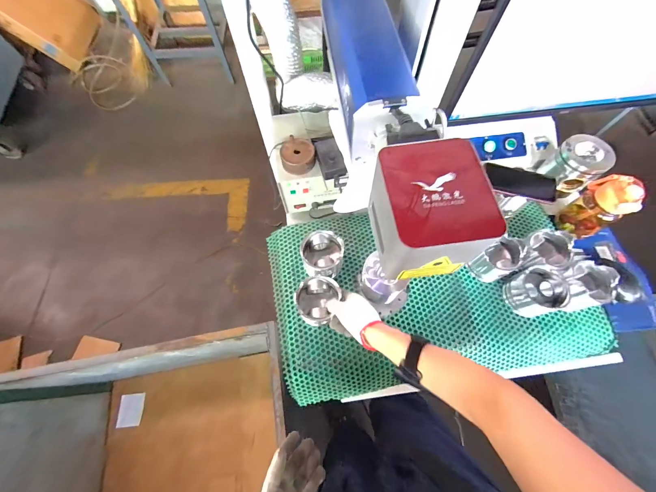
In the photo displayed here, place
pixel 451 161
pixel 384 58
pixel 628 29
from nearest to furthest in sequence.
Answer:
pixel 451 161 → pixel 384 58 → pixel 628 29

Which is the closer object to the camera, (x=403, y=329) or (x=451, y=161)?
(x=451, y=161)

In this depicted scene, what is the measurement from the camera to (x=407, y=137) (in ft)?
1.015

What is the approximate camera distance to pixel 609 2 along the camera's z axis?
57.9cm

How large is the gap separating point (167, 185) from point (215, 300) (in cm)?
75.8

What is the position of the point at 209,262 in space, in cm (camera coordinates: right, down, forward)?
(-66.8, 9.3, 157.0)

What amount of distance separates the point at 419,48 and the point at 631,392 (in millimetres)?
1092

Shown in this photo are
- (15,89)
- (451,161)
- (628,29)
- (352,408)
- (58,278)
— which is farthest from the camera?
(15,89)

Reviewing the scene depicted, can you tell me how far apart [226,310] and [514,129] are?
4.915ft

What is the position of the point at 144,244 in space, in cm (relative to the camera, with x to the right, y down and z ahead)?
(-103.0, -0.8, 155.9)

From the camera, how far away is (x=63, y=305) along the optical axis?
1.437 m

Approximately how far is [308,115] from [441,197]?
1.733 feet

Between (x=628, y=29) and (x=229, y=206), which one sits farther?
(x=229, y=206)

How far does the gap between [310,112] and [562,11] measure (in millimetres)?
620

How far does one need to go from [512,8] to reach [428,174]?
76.3cm

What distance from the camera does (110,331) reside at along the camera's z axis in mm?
1396

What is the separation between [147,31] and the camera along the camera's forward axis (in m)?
1.983

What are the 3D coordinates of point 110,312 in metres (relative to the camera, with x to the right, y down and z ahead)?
(-1.113, 0.342, 1.424)

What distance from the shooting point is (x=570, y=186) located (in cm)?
71.3

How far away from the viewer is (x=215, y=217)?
161.2cm

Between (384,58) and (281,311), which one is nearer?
(384,58)

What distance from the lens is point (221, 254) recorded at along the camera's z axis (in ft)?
5.185

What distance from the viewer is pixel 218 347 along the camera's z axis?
86.9 centimetres
